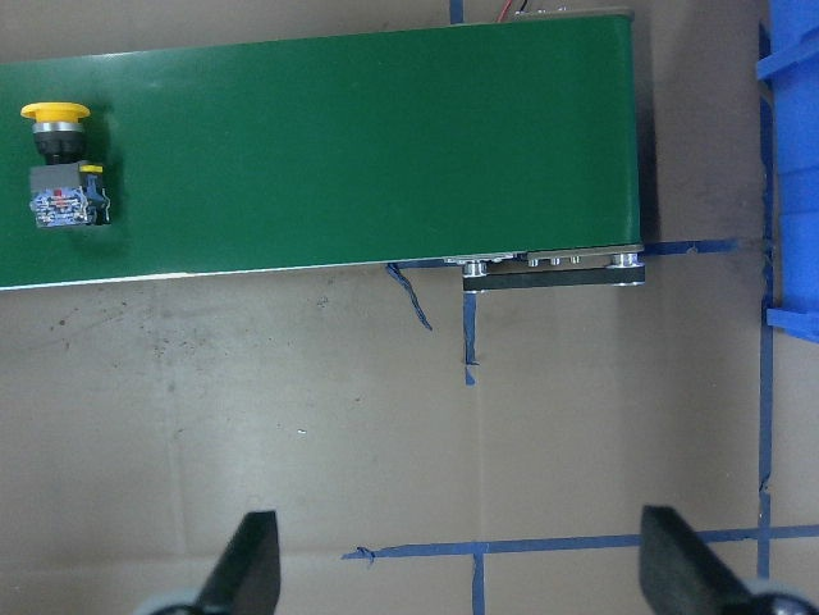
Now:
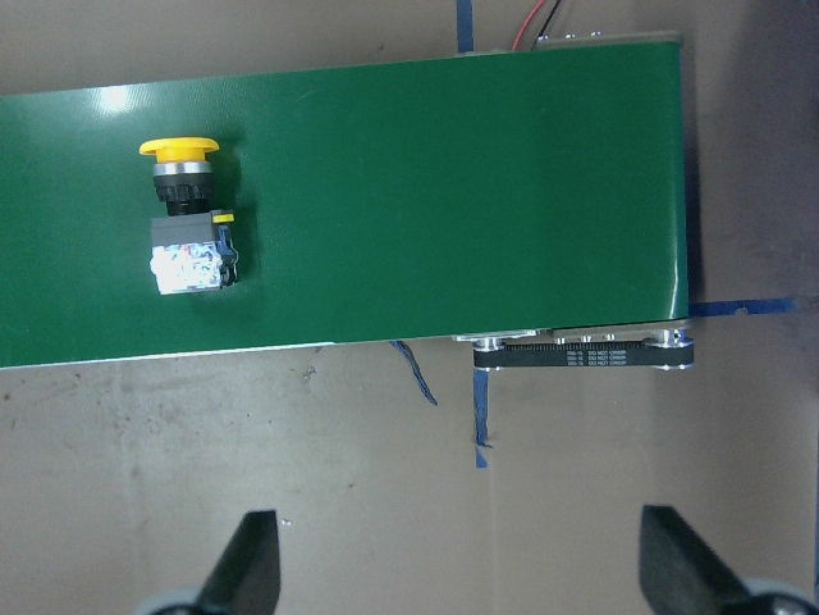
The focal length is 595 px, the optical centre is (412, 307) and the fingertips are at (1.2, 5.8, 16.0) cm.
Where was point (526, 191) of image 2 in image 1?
[501, 135]
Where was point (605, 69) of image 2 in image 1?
[569, 36]
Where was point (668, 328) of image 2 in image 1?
[624, 252]
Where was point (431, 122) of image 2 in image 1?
[424, 79]
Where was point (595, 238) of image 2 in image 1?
[561, 175]
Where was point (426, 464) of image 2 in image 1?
[423, 381]
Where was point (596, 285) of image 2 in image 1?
[563, 214]
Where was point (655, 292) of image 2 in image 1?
[611, 220]
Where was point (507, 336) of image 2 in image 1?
[487, 259]
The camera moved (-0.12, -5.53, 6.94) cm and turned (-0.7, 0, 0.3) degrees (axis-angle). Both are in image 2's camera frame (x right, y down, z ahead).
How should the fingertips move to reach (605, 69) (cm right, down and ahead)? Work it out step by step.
In image 1: (569, 36)
Lens distortion: small
With the camera's turn undone = (569, 36) rotated by (0.7, 0, -0.3) degrees = (568, 26)
Parallax in y = 26 − 69 = -43 px
Pixels from centre = 26 − 307 = -281 px
Depth = (focal length × move down − pixels from centre × move ahead) / parallax = (595 × (-5.53) − (-281) × 6.94) / (-43) = (-3290.35 − (-1950.14)) / (-43) = -1340.21 / (-43) = 31.2 cm
Right of the camera = (x − centre x) × depth / focal length = (605 − 412) × 31.2 / 595 = 10.1 cm
Down from the camera = (y − centre y) × depth / focal length = (69 − 307) × 31.2 / 595 = -12.5 cm
Offset = (right, down, depth) − fingertips = (10.1, -12.5, 31.2) − (1.2, 5.8, 16.0) = (8.9, -18.3, 15.2) cm
Between the fingers? no
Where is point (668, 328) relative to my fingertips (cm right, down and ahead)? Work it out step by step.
In image 1: (624, 252)
Lens distortion: small
With the camera's turn undone = (624, 252) rotated by (0.7, 0, -0.3) degrees = (624, 244)
Parallax in y = 244 − 328 = -84 px
Pixels from centre = 244 − 307 = -63 px
Depth = (focal length × move down − pixels from centre × move ahead) / parallax = (595 × (-5.53) − (-63) × 6.94) / (-84) = (-3290.35 − (-437.22)) / (-84) = -2853.13 / (-84) = 34.0 cm
Right of the camera = (x − centre x) × depth / focal length = (668 − 412) × 34.0 / 595 = 14.6 cm
Down from the camera = (y − centre y) × depth / focal length = (328 − 307) × 34.0 / 595 = 1.2 cm
Offset = (right, down, depth) − fingertips = (14.6, 1.2, 34.0) − (1.2, 5.8, 16.0) = (13.4, -4.6, 18.0) cm
Between the fingers? no
